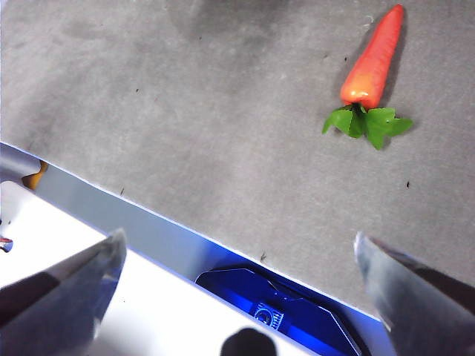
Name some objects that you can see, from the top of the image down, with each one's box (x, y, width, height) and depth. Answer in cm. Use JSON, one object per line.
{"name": "orange object", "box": [340, 4, 64, 106], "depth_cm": 33.9}
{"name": "orange toy carrot", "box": [322, 4, 91, 146], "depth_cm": 33.9}

